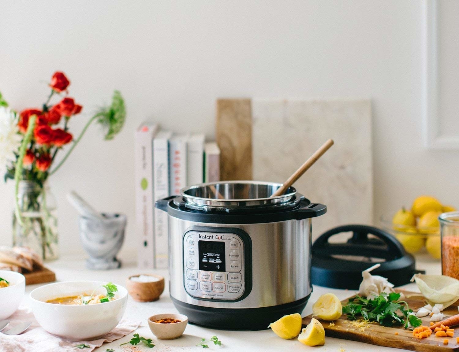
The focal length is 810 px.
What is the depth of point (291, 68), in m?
2.055
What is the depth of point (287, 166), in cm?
205.3
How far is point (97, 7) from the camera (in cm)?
200.6
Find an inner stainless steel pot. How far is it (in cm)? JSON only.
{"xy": [236, 194], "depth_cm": 166.2}
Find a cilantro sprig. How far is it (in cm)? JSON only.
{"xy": [382, 310], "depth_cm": 149.2}
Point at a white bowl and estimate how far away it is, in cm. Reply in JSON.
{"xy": [77, 314], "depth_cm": 139.8}
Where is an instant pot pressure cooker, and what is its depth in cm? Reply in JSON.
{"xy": [239, 252], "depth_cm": 144.4}
